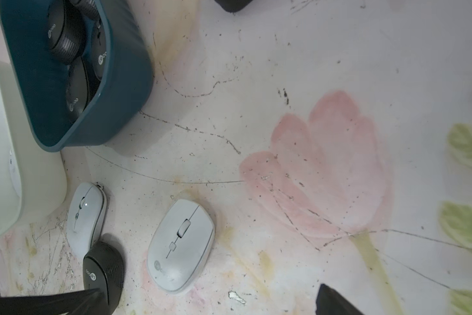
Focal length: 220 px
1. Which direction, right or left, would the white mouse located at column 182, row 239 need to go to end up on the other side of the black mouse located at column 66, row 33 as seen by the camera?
left
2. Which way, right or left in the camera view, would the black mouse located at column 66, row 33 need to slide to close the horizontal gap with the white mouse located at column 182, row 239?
right
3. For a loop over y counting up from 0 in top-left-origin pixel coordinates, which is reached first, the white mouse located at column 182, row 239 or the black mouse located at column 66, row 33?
the black mouse
